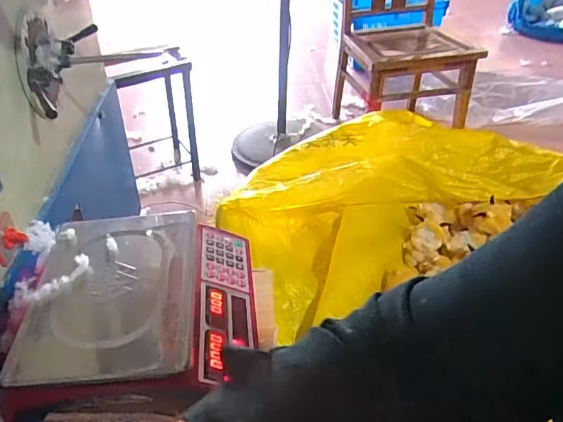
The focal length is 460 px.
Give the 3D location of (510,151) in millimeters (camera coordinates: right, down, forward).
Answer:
(749, -203, 1639)

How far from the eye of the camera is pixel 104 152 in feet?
4.801

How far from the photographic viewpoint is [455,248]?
140.7 centimetres

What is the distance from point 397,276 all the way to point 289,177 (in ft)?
1.368

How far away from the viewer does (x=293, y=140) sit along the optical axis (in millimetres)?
1920

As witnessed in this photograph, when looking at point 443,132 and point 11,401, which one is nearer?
point 11,401

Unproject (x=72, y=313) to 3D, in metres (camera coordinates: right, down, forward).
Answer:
(-0.278, 0.137, 0.598)

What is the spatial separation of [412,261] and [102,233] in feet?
3.275

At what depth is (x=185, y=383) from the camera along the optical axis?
54.4 cm

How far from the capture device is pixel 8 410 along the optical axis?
0.543 m

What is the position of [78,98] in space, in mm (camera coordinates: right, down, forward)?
(-444, -246, 957)

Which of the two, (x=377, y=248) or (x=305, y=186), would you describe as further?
(x=377, y=248)

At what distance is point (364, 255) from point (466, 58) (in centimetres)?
87.4

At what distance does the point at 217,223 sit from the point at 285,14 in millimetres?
948

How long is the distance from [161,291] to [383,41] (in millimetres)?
1589

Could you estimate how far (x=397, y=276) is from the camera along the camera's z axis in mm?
1291

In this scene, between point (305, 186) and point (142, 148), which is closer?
point (305, 186)

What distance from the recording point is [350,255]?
1438 millimetres

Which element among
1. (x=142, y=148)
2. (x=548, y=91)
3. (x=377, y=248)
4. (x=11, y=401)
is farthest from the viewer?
(x=548, y=91)

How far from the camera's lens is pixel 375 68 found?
166.4 centimetres

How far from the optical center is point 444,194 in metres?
1.534

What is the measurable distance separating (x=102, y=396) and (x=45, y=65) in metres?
0.525

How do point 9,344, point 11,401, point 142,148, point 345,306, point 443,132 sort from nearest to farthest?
point 11,401, point 9,344, point 345,306, point 443,132, point 142,148
